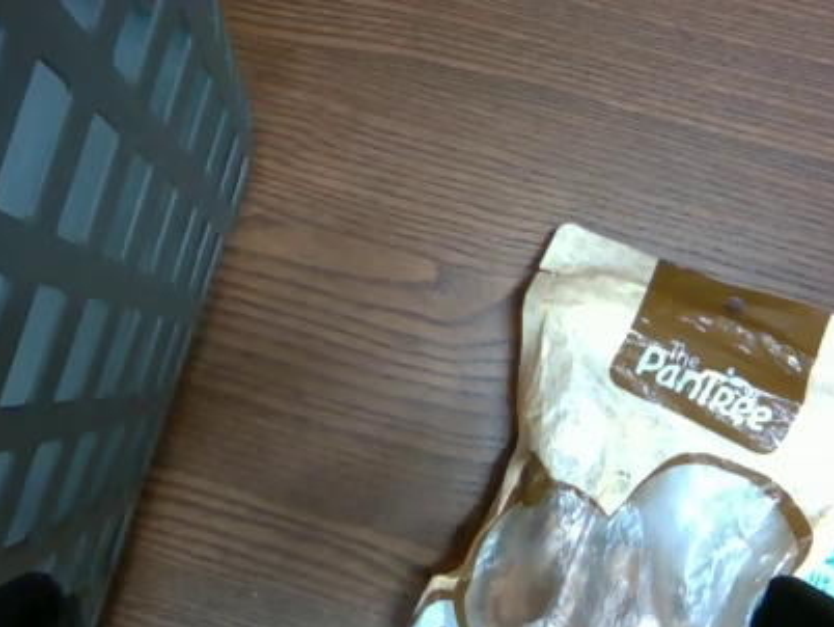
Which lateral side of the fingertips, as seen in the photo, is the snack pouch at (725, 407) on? right
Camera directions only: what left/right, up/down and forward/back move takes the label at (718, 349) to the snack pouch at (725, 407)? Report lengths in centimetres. 0.1 to the right, then 2.3 down, then 0.3 back
